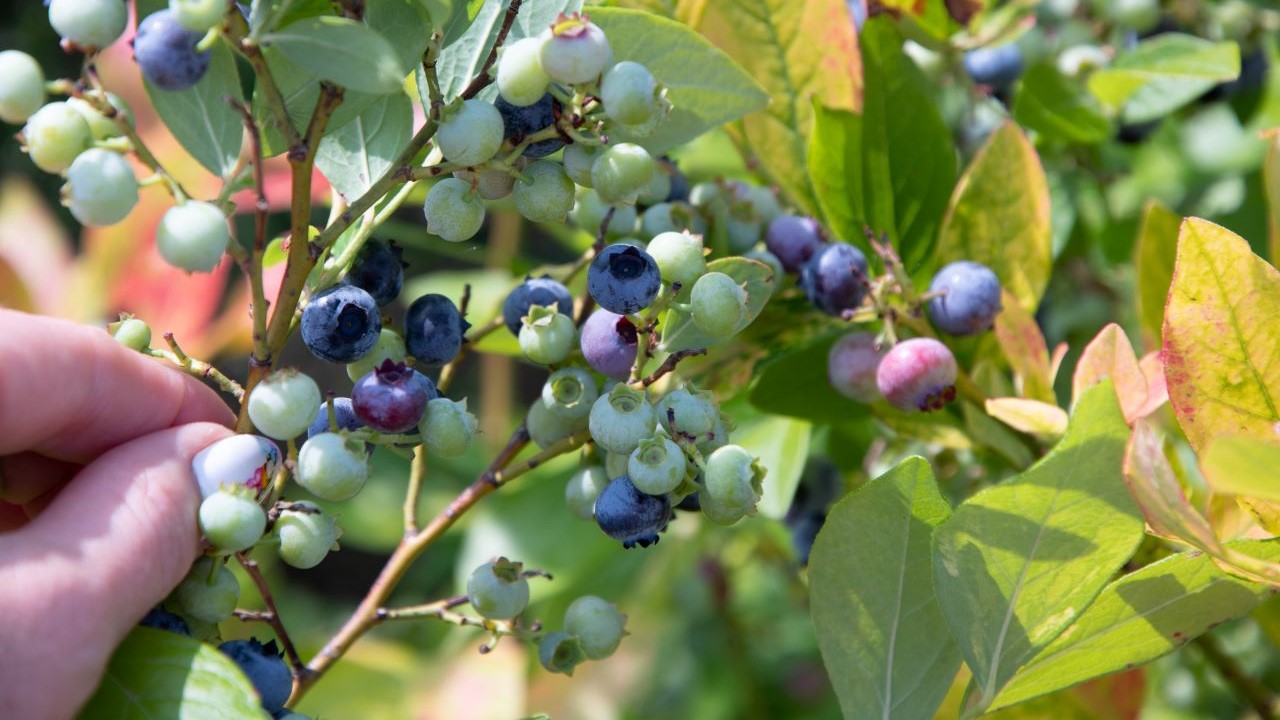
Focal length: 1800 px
A gripper closing on the blueberry at (169, 53) needs an opening of about 0.5in.
Out of the yellow-green leaf at (1002, 215) and the unripe green blueberry at (100, 187), closest to the camera is the unripe green blueberry.
The width of the purple blueberry at (918, 376) is 0.6in.
The purple blueberry at (918, 376) and the green leaf at (1038, 547) differ in depth, and the closer of them is the green leaf.
Measured across, the green leaf at (1038, 547) comes to 1.0in.
